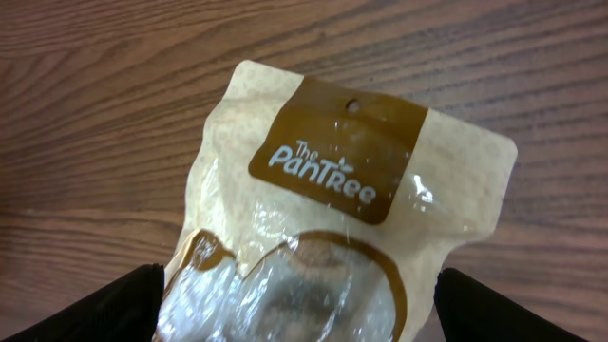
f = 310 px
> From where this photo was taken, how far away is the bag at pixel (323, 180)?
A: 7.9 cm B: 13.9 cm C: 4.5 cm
B
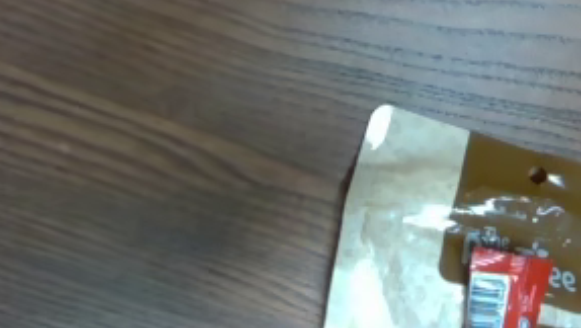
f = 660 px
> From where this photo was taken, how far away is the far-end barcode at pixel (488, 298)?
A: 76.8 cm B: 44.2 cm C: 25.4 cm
C
